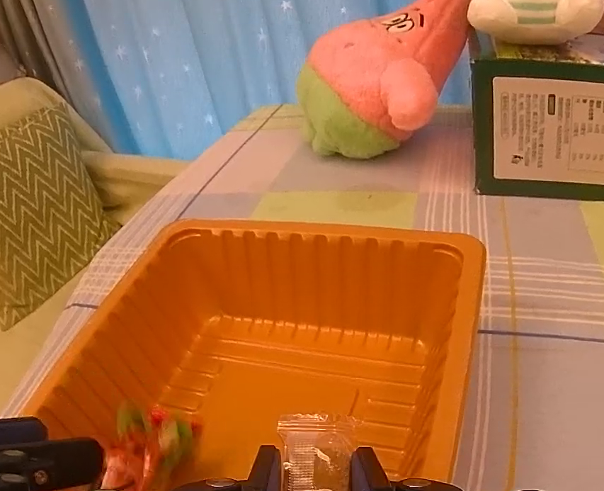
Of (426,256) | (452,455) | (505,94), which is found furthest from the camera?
(505,94)

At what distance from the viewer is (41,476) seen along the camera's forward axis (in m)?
0.154

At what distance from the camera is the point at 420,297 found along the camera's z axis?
318 millimetres

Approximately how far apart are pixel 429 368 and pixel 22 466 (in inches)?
8.74

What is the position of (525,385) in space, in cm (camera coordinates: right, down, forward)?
(13.2, 7.9, 28.7)

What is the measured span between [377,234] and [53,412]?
0.701 ft

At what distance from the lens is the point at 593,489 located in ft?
0.723

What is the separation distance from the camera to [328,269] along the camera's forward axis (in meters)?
0.338

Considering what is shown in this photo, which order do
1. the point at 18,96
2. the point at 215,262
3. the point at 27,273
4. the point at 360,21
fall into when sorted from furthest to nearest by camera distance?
the point at 18,96 > the point at 27,273 > the point at 360,21 > the point at 215,262

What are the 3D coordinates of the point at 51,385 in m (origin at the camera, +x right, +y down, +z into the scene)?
(-0.137, 0.071, 0.259)

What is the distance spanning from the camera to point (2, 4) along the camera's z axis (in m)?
1.238

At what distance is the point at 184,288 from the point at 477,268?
0.651 feet

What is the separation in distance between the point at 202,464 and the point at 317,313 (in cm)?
12.5

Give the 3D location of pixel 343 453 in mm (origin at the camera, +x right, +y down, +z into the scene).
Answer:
(11, 52, 127)

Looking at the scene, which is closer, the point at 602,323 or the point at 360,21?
the point at 602,323

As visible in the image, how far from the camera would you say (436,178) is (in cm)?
50.0

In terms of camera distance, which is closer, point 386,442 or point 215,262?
point 386,442

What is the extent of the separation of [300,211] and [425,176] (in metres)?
0.127

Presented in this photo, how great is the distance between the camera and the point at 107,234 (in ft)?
3.956

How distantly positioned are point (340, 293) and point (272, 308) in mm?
52

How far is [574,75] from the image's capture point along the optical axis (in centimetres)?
38.1

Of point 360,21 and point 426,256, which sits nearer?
point 426,256

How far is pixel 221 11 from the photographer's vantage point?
0.999m
